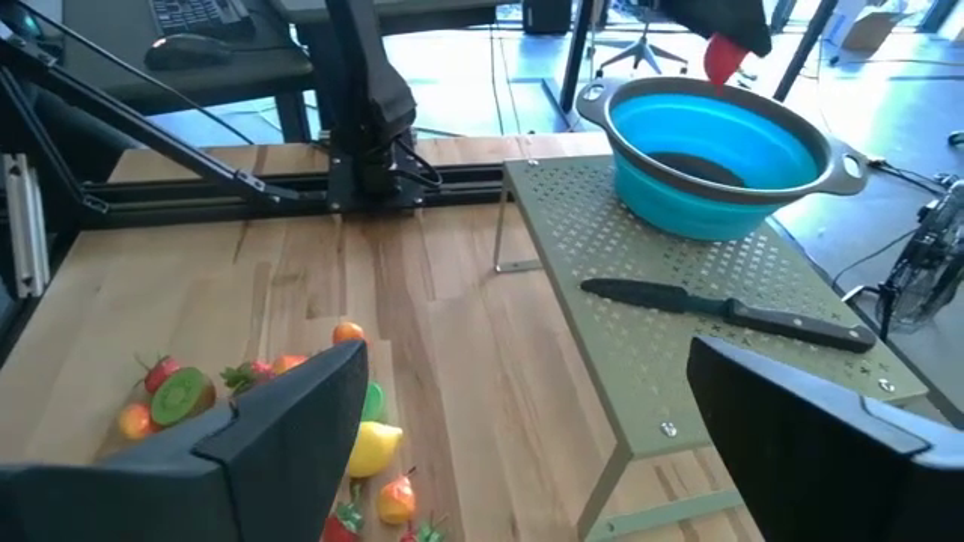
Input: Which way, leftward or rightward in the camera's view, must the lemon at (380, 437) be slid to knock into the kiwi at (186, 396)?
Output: Leftward.
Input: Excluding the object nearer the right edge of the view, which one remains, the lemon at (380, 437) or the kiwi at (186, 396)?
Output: The kiwi.
